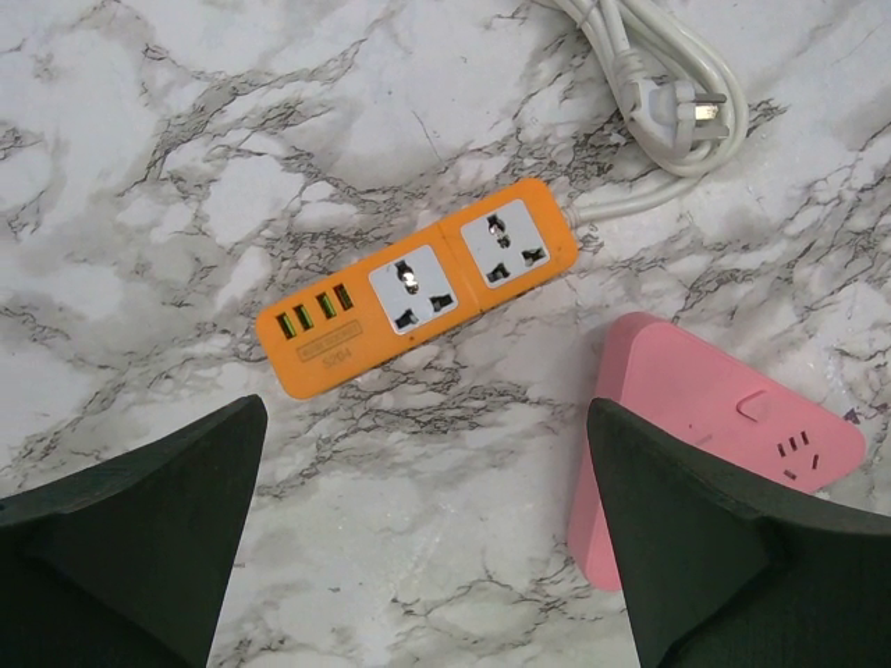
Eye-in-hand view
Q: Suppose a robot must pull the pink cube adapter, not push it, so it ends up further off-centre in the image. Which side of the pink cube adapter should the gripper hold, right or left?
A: right
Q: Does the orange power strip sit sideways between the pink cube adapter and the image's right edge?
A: no
